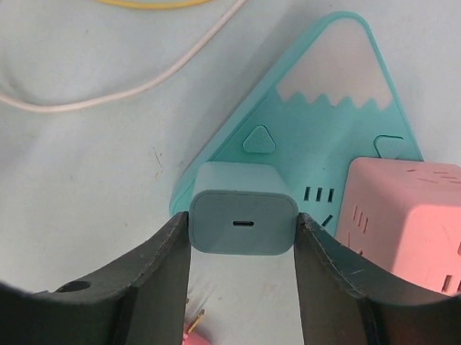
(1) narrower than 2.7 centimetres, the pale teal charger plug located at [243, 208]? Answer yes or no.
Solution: no
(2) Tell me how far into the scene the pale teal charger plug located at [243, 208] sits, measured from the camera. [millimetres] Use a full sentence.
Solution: The distance from the camera to the pale teal charger plug located at [243, 208] is 137 millimetres.
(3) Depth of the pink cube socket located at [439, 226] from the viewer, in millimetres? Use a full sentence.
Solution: From the lens, the pink cube socket located at [439, 226] is about 127 millimetres away.
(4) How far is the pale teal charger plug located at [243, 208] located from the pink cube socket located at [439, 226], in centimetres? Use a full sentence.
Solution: The pale teal charger plug located at [243, 208] and the pink cube socket located at [439, 226] sit about 7.1 centimetres from each other.
